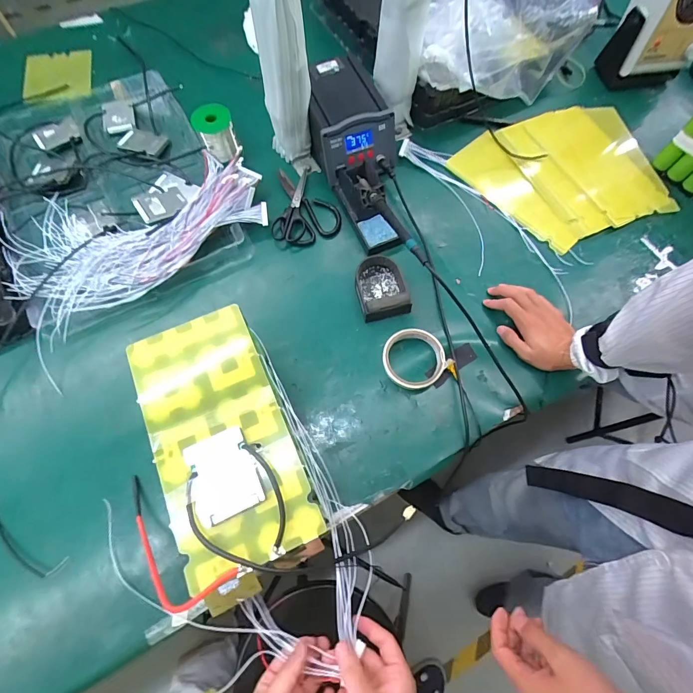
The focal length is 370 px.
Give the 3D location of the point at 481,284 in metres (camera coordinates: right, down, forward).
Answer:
(0.224, -0.102, 0.618)

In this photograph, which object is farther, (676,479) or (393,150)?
(393,150)

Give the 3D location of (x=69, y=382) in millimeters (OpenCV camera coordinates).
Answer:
(-419, 55, 563)

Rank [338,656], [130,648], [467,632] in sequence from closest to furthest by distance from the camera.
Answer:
[338,656] → [130,648] → [467,632]

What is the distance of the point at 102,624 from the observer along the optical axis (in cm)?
45.0

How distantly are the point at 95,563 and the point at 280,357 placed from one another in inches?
13.90

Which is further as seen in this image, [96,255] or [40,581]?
[96,255]

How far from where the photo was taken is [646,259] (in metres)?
0.64

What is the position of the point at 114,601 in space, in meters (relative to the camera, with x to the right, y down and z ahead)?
(-0.286, 0.314, 0.460)

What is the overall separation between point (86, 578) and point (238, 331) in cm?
36.6

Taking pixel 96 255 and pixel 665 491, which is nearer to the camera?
pixel 665 491

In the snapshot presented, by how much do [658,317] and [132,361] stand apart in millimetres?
550

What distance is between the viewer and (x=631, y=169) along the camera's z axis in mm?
1004

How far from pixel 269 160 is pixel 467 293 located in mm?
444

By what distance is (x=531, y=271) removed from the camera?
62.5cm

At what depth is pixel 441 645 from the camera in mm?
1024

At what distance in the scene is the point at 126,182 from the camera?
25.84 inches

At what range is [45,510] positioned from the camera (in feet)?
1.60

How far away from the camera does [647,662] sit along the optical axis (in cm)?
36.9

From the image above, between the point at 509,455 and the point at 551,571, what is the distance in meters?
0.34

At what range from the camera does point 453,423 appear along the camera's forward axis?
53.7cm

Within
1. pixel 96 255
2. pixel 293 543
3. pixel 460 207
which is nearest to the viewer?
pixel 293 543

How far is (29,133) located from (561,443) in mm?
1622
